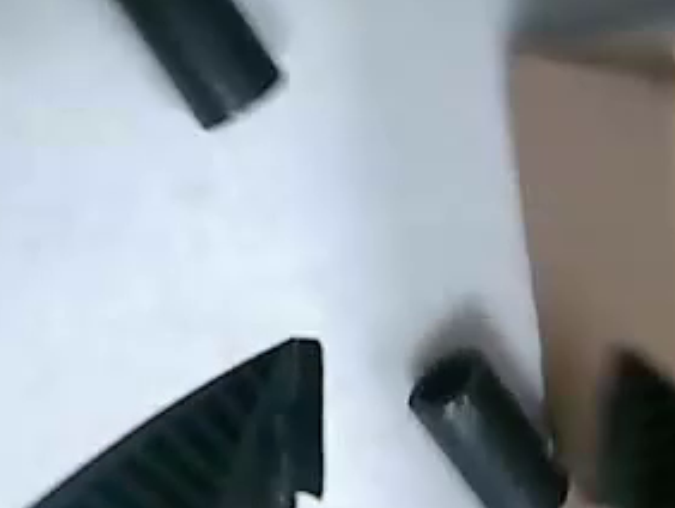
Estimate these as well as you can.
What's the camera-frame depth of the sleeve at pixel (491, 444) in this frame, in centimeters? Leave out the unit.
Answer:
20.3
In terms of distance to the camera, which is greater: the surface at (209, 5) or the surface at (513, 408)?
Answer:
surface at (513, 408)
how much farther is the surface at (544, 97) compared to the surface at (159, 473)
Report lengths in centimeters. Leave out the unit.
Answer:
8.0
